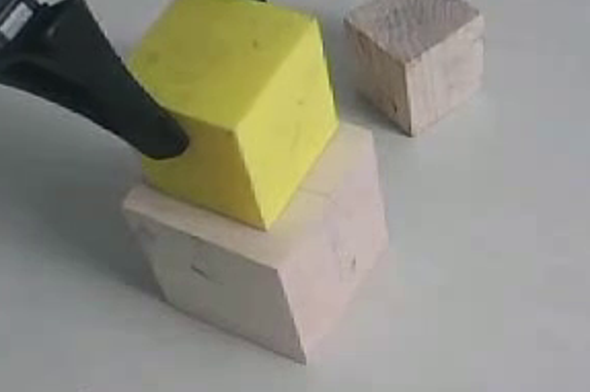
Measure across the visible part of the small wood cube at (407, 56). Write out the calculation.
True size ≈ 7.1 cm
Edge pixels: (362, 87), (477, 11)
Size in pixels = √((477 − 362)² + (87 − 11)²) = 138 px
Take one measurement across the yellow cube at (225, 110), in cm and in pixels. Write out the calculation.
True size ≈ 8.3 cm
Edge pixels: (192, 201), (266, 3)
Size in pixels = √((266 − 192)² + (201 − 3)²) = 211 px
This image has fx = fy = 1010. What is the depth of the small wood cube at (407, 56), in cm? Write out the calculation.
Depth = focal length × true size ÷ size in pixels = 1010 × 7.1 ÷ 138 = 52.0 cm
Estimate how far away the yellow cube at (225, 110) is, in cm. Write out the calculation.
Depth = focal length × true size ÷ size in pixels = 1010 × 8.3 ÷ 211 = 39.7 cm
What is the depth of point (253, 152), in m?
0.381
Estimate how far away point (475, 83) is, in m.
0.527
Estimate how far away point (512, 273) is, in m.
0.472
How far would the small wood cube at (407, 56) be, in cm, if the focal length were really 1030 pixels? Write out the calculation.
Depth = focal length × true size ÷ size in pixels = 1030 × 7.1 ÷ 138 = 53.0 cm
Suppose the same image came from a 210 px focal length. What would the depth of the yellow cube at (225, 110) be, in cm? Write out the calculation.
Depth = focal length × true size ÷ size in pixels = 210 × 8.3 ÷ 211 = 8.3 cm
